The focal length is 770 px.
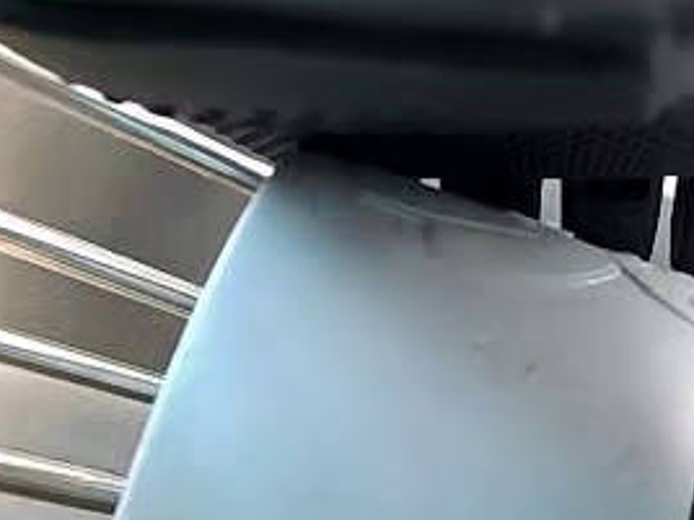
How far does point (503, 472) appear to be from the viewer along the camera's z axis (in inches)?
2.86

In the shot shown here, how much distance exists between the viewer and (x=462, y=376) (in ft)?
0.25

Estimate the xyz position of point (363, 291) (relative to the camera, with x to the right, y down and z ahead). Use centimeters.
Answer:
(0.2, 0.3, 8.1)

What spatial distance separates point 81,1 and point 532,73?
0.101 ft

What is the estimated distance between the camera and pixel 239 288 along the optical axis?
81mm

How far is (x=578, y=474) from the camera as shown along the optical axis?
0.237 feet

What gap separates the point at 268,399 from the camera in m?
0.08

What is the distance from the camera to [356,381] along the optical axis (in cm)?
7.7

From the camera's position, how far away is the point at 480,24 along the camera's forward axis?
0.05 m

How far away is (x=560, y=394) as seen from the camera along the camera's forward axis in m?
0.08

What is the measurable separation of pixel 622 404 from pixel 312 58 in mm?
44

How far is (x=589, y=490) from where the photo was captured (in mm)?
72

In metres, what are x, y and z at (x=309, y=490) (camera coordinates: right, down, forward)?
(-0.004, 0.022, 0.073)

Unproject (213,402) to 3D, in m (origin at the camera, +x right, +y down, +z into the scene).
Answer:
(-0.012, 0.014, 0.076)
